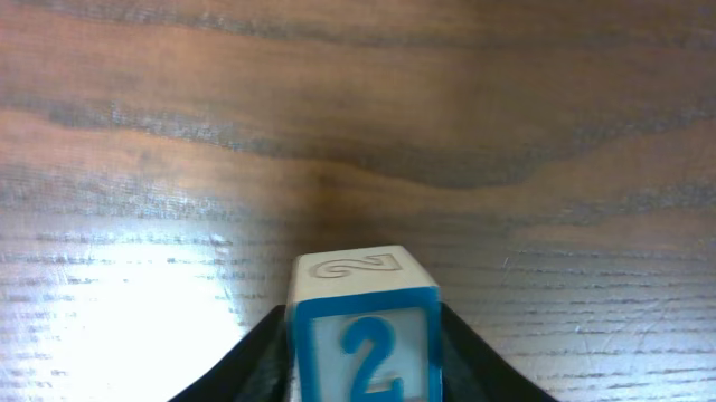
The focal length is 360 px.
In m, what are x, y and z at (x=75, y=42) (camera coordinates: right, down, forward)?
(-0.066, -0.037, 0.085)

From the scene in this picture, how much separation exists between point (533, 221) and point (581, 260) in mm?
21

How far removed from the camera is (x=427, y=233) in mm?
103

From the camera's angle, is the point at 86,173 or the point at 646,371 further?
the point at 646,371

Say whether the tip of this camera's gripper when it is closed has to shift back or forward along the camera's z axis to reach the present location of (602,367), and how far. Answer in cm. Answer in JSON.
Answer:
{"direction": "forward", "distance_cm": 2.1}

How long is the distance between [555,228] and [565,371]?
0.155 feet

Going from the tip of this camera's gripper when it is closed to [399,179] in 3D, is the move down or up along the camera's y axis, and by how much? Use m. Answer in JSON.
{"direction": "up", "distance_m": 0.040}

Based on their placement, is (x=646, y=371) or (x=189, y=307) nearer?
(x=189, y=307)

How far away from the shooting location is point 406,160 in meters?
0.10

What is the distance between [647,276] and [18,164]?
0.18 metres

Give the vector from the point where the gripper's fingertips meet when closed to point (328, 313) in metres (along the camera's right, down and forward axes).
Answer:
(-0.005, -0.012, -0.022)

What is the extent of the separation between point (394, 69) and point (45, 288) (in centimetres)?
10.6

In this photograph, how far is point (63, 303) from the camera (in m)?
0.09

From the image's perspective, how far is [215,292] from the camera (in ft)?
0.32

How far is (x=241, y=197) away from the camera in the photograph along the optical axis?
0.312 ft

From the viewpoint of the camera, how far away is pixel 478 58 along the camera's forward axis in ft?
0.32

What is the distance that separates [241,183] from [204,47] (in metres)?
0.04

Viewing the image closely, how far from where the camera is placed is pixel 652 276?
0.11m

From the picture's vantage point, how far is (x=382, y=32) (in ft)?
0.31

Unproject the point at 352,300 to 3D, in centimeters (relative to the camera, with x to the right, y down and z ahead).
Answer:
(0.0, 2.1, 7.3)

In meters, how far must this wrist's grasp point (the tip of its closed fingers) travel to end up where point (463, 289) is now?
0.04

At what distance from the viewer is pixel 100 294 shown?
3.70 inches

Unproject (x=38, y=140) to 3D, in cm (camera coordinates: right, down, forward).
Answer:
(-7.7, -1.4, 8.7)

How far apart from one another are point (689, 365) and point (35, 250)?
0.20 metres
